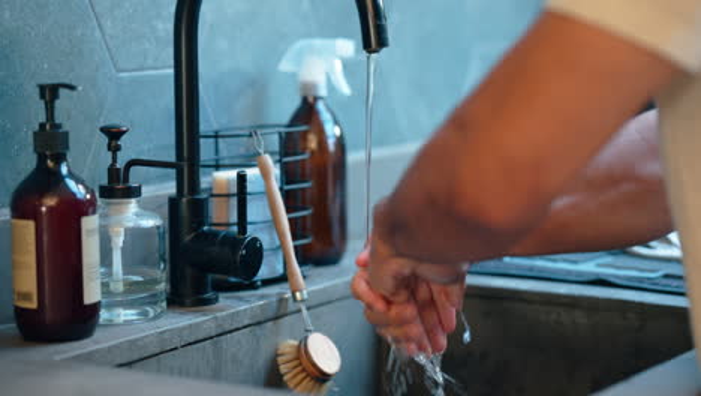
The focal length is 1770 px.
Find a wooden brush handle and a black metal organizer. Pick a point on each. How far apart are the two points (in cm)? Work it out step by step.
Wooden brush handle: pixel (282, 227), depth ≈ 155.3 cm
Black metal organizer: pixel (249, 161), depth ≈ 175.8 cm
Difference in the image plane ≈ 7.4 cm
Depth difference = 175.8 − 155.3 = 20.5 cm
Straight-line distance = √(difference in the image plane² + depth difference²) = √(7.4² + 20.5²) = 21.8 cm
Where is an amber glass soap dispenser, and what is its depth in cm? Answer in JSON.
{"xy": [56, 240], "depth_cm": 138.8}
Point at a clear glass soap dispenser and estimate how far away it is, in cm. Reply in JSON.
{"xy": [129, 248], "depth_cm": 153.3}
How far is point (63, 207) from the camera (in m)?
1.387
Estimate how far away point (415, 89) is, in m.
2.196
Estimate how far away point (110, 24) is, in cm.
160.0
